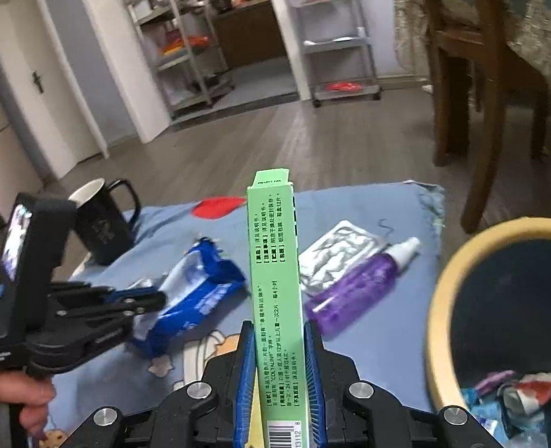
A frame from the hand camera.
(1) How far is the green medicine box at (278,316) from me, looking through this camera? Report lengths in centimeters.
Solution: Roughly 10.8 cm.
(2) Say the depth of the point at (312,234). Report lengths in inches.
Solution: The depth is 13.8 in.
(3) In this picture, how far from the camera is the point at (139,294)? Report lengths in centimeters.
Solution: It's 24.9 cm away.
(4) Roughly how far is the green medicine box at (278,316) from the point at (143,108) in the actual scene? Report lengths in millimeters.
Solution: roughly 2264 mm
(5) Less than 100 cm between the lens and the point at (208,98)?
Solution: No.
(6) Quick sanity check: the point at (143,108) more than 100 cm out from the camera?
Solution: Yes.
